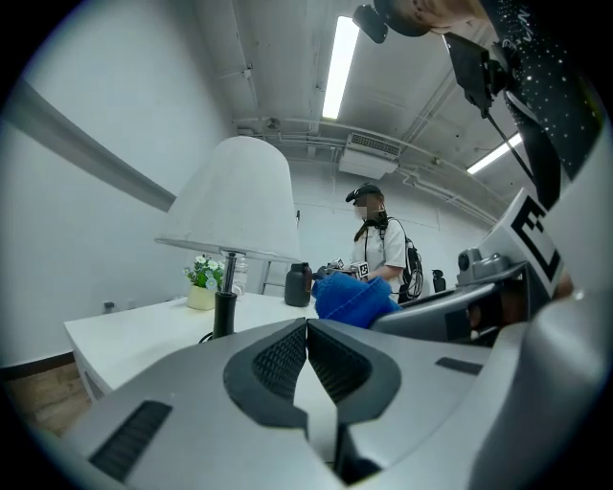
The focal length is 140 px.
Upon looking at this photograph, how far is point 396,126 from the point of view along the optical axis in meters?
1.816

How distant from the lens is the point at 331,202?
8.605 ft

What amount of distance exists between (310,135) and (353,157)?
2.754 feet

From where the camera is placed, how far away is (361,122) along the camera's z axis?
188.9cm

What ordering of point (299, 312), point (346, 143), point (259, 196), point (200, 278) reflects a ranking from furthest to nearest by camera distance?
point (346, 143), point (299, 312), point (200, 278), point (259, 196)

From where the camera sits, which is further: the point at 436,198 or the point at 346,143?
the point at 436,198

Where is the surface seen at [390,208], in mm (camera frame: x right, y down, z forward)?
(1733, -778, 2685)

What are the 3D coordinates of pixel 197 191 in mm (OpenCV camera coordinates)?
(-117, -59, 130)

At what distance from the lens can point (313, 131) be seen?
2.071 meters

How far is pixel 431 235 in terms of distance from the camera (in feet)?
8.721

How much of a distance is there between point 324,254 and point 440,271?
7.546ft

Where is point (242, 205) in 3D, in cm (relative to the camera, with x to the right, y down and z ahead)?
(-6.4, -4.1, 13.8)

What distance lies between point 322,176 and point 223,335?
2.964 metres

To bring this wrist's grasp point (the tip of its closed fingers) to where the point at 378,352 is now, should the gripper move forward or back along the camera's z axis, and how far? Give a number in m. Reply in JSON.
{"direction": "back", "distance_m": 0.047}

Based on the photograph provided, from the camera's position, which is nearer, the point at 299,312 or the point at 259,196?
the point at 259,196

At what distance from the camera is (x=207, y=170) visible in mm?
144

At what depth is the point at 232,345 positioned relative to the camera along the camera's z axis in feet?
0.217

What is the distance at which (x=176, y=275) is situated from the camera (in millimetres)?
1398

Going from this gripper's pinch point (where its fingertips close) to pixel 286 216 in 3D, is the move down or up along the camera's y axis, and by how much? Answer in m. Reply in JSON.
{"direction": "up", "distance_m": 0.091}

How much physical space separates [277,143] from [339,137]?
1.152 m

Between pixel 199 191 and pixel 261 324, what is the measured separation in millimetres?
421

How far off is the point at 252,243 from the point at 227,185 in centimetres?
7.2

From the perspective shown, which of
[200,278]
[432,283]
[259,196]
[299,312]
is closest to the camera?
[259,196]

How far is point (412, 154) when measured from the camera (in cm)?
221.1

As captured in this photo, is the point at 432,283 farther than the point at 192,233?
Yes

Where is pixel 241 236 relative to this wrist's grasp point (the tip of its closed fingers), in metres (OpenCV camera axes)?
(-0.067, -0.062, 0.016)

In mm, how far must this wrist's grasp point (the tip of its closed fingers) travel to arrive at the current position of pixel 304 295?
603
